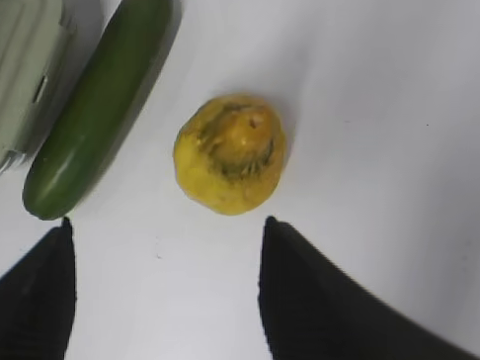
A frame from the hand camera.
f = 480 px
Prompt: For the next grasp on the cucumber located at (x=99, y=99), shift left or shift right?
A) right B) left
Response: B

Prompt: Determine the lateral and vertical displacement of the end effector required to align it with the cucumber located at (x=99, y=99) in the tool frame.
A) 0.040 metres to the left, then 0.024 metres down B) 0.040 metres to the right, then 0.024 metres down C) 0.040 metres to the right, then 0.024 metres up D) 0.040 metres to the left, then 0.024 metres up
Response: A

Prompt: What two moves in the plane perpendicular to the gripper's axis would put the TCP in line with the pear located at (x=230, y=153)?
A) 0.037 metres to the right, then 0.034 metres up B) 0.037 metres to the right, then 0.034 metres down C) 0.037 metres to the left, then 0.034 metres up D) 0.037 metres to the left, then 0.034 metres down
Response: B

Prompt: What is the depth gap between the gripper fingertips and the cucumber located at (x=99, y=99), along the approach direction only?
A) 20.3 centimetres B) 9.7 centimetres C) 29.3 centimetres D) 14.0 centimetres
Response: A

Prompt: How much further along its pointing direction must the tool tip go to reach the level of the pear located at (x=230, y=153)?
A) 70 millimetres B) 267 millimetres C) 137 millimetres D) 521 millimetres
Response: C

